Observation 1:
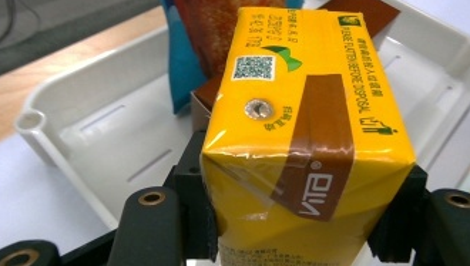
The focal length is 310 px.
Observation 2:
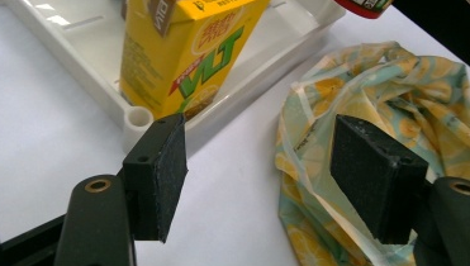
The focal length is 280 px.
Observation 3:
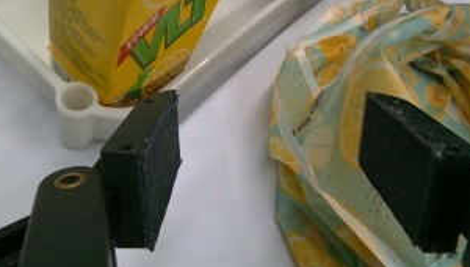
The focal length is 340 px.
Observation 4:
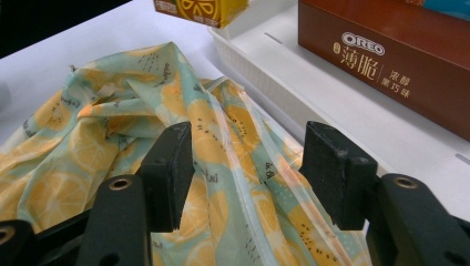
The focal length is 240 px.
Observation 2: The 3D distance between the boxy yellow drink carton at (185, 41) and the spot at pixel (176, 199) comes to 7 cm.
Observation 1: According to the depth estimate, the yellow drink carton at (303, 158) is 6 cm from the camera.
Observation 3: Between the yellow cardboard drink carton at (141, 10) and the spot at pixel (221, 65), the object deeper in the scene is the spot at pixel (221, 65).
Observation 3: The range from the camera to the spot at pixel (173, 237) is 17 cm.
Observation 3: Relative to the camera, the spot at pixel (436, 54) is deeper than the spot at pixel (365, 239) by 16 cm.
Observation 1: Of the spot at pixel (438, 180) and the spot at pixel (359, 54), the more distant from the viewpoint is the spot at pixel (438, 180).
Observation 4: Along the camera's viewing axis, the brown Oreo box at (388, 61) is 19 cm out.
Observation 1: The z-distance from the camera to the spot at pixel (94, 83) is 22 cm.
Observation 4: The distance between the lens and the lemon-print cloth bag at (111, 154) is 21 cm.
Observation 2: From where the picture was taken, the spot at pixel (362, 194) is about 9 cm away.
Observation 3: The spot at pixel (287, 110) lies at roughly 19 cm from the camera.
